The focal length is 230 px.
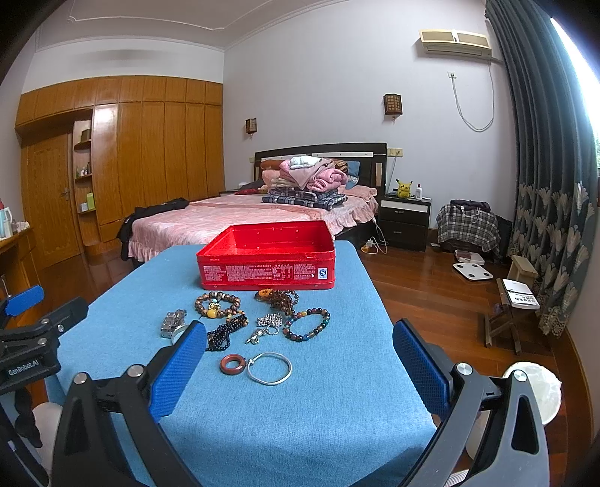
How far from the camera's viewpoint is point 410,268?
1633mm

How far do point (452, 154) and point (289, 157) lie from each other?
6.641 feet

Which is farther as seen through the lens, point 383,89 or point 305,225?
point 383,89

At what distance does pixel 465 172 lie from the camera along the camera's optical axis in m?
1.759

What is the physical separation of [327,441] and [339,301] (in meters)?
0.229

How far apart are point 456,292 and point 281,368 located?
1469mm

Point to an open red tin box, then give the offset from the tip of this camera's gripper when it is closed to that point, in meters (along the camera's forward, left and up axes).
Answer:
(268, 258), offset (0.242, 0.051, 0.032)

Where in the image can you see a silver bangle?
[269, 368]

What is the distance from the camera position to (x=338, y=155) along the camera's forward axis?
247.8 centimetres

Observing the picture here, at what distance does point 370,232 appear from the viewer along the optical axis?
2.101 m

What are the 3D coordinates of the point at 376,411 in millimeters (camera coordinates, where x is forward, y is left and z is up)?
(166, -70, -142)

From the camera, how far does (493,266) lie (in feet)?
4.999

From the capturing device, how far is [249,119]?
306.7cm

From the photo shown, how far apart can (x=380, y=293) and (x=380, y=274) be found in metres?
0.264

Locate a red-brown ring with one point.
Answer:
(233, 364)

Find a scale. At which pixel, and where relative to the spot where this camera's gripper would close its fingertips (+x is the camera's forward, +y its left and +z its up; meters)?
[473,270], offset (1.347, -1.398, -0.082)

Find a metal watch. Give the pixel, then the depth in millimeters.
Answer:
(173, 321), 281 millimeters

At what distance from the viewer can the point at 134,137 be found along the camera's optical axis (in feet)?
7.422

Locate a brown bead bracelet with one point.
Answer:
(218, 305)

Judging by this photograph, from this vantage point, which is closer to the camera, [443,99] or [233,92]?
[443,99]

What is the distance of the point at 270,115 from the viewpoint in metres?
2.860

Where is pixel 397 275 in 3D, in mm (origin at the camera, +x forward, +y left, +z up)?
(1529, -690, -144)

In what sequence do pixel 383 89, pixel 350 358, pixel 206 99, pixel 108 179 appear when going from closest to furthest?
pixel 350 358, pixel 383 89, pixel 108 179, pixel 206 99
